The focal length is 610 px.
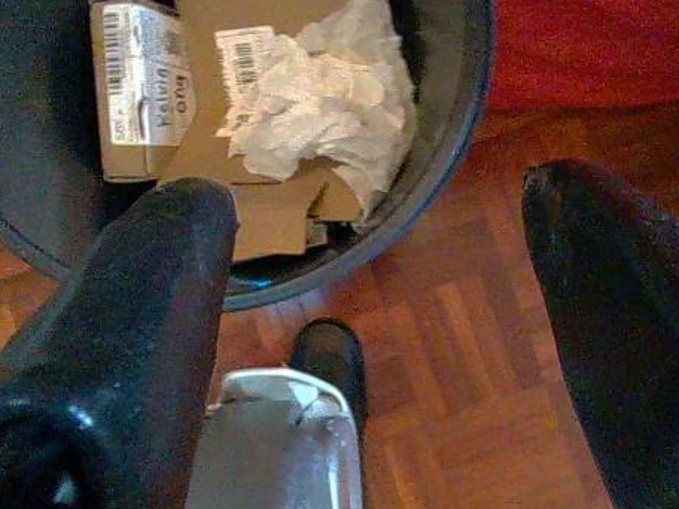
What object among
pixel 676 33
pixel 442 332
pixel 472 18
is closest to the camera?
pixel 472 18

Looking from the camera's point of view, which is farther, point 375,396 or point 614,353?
point 375,396

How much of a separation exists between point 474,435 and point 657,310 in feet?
1.747

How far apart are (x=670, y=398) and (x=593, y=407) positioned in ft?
0.056

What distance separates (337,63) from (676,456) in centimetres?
34.5

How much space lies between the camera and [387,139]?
1.214ft

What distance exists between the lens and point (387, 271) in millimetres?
581

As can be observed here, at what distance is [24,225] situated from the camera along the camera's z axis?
338 mm

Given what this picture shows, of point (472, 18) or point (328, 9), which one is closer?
point (472, 18)

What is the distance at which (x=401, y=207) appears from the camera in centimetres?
31.5

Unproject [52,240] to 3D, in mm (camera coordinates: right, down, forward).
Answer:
(-162, -9, 349)

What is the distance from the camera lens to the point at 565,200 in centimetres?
8.2

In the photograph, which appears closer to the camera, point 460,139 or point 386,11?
point 460,139

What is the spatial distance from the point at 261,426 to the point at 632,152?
1.631 feet

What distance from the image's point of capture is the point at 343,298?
58.9cm

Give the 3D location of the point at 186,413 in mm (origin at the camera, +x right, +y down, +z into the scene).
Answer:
(-18, 19, 72)

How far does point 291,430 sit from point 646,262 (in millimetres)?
173

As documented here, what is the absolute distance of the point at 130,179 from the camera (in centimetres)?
40.5

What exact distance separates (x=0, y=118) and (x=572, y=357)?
14.62 inches

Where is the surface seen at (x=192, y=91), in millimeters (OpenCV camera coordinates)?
(-103, -116, 423)

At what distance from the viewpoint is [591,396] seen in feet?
0.254

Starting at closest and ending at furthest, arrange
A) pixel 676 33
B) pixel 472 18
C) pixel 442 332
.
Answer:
pixel 472 18
pixel 676 33
pixel 442 332

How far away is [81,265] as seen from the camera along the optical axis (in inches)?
2.76
